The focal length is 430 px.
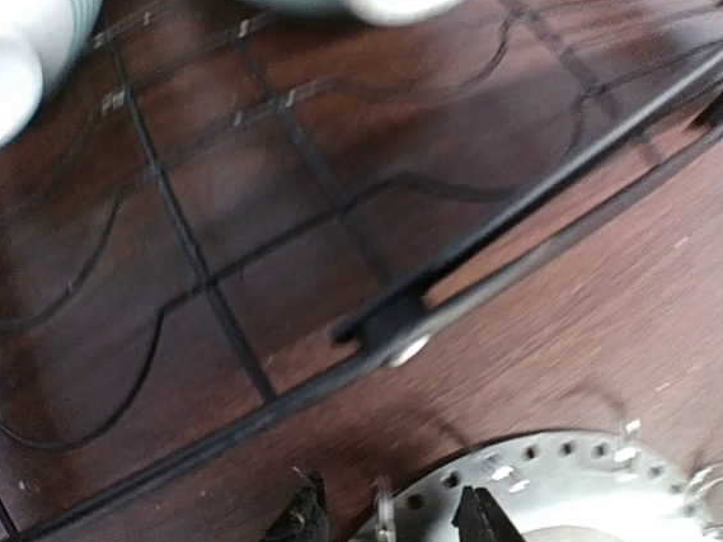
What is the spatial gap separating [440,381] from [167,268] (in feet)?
0.278

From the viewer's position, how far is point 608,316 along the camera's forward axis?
115 millimetres

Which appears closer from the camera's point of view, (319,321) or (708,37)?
(319,321)

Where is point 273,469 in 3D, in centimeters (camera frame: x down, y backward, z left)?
(5.2, -10.3, 2.4)

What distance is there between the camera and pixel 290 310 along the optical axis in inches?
4.52

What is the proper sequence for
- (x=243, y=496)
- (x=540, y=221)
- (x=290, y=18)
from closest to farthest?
(x=243, y=496), (x=540, y=221), (x=290, y=18)

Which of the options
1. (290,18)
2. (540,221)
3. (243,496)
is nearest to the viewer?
(243,496)

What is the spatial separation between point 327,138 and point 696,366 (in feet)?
0.472

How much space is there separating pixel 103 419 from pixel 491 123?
0.153 meters

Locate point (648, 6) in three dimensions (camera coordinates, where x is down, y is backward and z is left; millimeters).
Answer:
(-140, -158, -145)

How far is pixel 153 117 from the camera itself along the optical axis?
13.3cm

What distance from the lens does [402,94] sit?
13.6cm

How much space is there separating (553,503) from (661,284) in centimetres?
7.9

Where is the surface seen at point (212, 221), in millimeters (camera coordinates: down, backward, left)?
(-15, -122, 44)

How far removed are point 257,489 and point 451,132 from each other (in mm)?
121

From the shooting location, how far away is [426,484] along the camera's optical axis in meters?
0.101

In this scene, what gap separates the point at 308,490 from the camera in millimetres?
86

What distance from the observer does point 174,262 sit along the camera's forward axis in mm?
119

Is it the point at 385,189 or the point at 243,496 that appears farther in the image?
the point at 385,189

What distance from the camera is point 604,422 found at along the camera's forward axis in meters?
0.106

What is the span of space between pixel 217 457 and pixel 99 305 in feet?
0.193

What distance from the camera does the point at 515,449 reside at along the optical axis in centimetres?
10.3

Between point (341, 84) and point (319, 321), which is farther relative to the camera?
point (341, 84)
